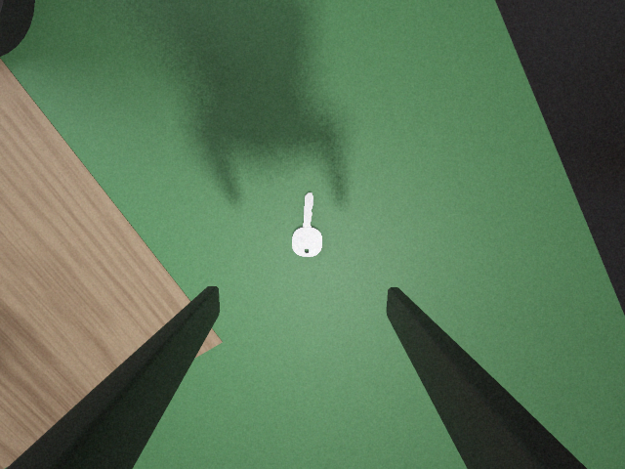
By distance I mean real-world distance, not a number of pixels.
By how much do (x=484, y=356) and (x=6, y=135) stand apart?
409 millimetres

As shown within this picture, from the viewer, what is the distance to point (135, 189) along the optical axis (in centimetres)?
20.3

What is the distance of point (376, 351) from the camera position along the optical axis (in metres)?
0.24

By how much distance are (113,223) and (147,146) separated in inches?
2.54

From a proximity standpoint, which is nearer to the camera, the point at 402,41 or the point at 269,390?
the point at 402,41

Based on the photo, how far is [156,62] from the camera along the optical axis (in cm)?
18.5

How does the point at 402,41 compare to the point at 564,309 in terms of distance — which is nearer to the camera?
the point at 402,41

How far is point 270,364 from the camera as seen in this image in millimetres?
239

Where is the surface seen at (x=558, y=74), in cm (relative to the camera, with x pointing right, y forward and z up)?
(76.7, 86.0, 49.8)

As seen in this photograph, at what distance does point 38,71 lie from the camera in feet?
0.61

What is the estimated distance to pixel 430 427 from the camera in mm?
258

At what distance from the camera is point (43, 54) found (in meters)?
0.18

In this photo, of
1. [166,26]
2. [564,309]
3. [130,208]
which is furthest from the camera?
[564,309]

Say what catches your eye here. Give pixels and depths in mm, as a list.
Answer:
- key [307, 234]: 211 mm

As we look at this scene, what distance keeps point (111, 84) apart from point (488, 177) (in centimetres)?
27.6

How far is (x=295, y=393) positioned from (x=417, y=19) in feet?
1.00

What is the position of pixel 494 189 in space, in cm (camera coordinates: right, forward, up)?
(13.9, 21.0, 3.5)

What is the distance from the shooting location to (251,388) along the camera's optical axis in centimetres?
24.4
